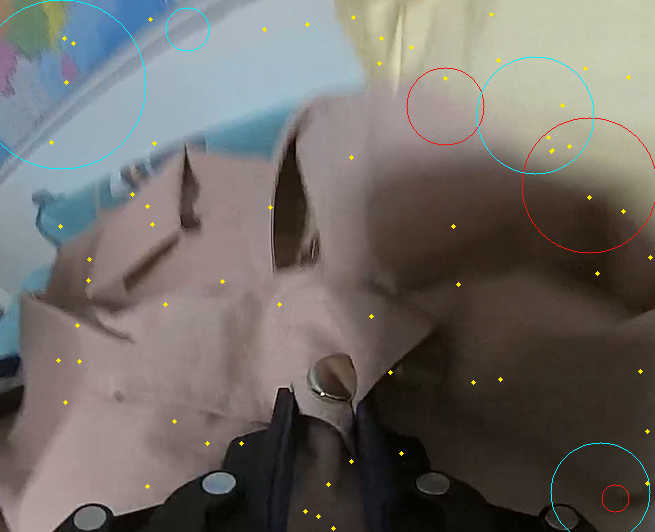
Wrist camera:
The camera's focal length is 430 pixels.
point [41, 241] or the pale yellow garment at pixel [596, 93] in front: the pale yellow garment at pixel [596, 93]
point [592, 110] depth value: 9.4 cm
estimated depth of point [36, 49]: 31.5 cm
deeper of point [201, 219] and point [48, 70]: point [48, 70]
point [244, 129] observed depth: 31.3 cm
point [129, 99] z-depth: 33.6 cm
